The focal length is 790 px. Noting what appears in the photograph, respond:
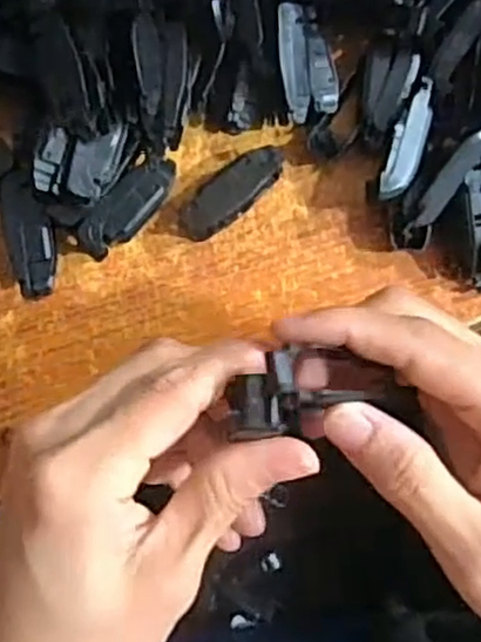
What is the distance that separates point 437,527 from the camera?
225 millimetres

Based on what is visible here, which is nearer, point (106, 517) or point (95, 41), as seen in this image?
point (106, 517)

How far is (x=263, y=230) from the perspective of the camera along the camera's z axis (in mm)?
325

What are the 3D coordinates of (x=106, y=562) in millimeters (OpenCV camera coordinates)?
(-35, 61, 215)

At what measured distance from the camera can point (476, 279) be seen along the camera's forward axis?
319 millimetres

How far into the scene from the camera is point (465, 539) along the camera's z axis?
224mm

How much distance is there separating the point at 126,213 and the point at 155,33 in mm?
72

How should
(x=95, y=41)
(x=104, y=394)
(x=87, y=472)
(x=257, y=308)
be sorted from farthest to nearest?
(x=257, y=308), (x=95, y=41), (x=104, y=394), (x=87, y=472)

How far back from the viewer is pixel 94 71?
11.42 inches

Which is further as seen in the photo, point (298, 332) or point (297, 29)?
point (297, 29)

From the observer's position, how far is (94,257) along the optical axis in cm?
31.9

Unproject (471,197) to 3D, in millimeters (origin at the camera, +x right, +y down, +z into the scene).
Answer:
(91, -49, 309)

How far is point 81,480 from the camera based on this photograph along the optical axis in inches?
8.24

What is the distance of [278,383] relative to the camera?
220 mm

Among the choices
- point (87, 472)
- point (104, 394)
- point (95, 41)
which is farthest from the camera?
point (95, 41)

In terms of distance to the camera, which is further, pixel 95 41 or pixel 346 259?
pixel 346 259

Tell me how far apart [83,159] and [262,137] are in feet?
0.268

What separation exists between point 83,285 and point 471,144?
164mm

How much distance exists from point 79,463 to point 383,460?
0.273 ft

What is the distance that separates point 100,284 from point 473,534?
0.555 ft

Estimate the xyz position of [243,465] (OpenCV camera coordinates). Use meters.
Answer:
(0.001, 0.039, 0.228)

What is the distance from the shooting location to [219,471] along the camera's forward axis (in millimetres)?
227
